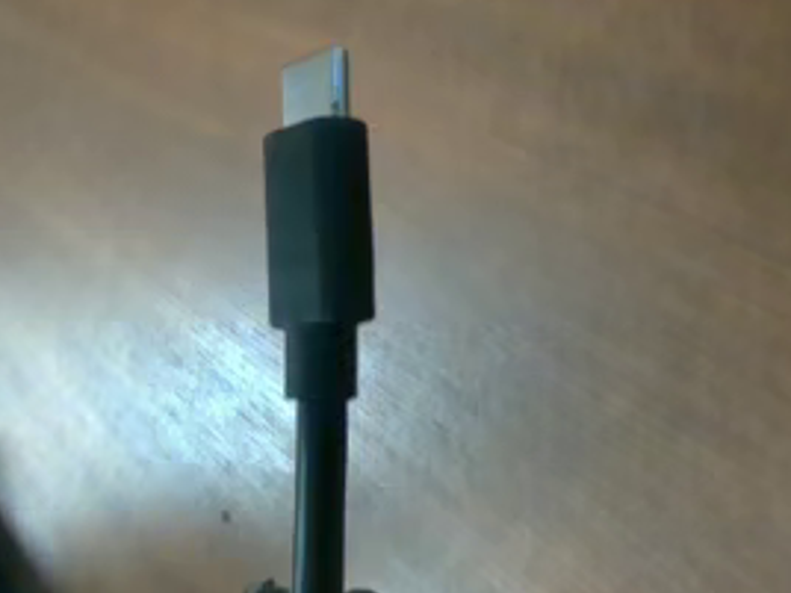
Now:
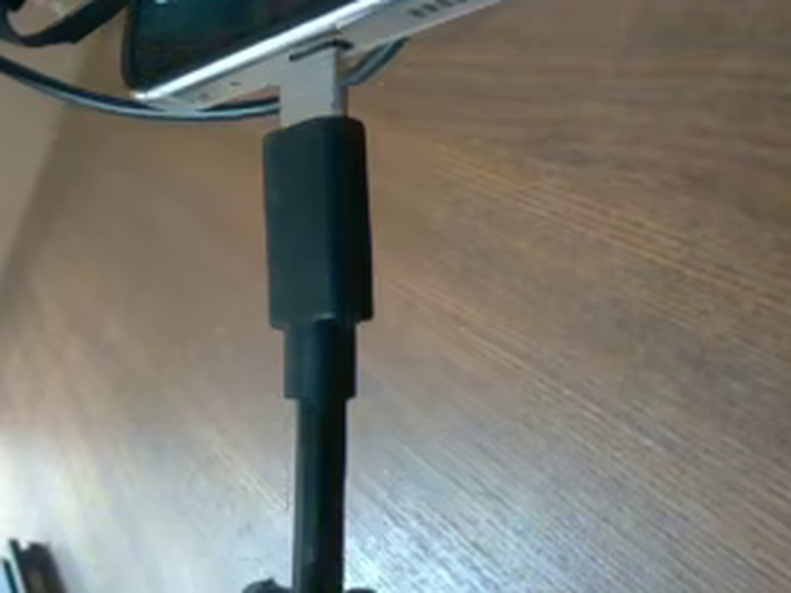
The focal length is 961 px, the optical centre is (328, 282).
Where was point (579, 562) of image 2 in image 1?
[457, 277]
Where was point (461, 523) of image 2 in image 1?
hidden
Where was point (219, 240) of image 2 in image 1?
[50, 24]
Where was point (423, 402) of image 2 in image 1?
hidden
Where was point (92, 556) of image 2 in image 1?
out of view
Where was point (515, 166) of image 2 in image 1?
out of view
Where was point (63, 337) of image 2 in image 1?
out of view
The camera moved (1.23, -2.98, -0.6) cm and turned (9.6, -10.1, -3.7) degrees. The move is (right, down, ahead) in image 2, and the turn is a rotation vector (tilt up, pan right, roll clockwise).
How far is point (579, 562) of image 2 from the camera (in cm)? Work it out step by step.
Match in image 1: (457, 277)
Lens distortion: small
Without the rotation = (457, 277) rotated by (-9.6, 10.1, 3.7) degrees = (634, 457)
Shift in y = 457 − 562 = -105 px
Pixels from centre = 457 − 282 = 175 px
Depth = (focal length × move down − pixels from centre × move ahead) ÷ shift = (961 × (-2.98) − 175 × (-0.6)) ÷ (-105) = (-2863.78 − (-105)) ÷ (-105) = -2758.78 ÷ (-105) = 26.3 cm
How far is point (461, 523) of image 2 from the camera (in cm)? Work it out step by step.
Match in image 1: hidden, so can't triangulate
Depth ≈ 30.1 cm
